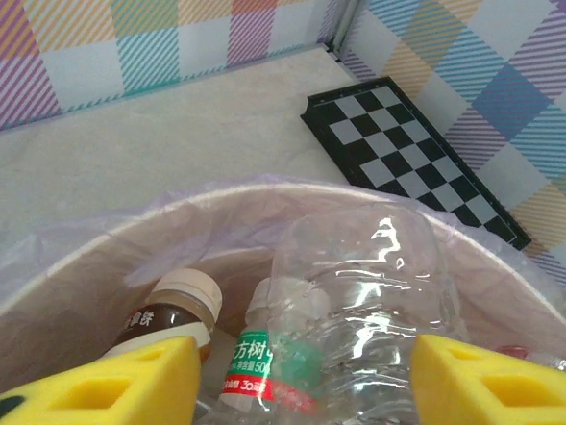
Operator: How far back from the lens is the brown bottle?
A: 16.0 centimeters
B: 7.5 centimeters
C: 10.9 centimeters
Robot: A
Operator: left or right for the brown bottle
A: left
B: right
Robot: A
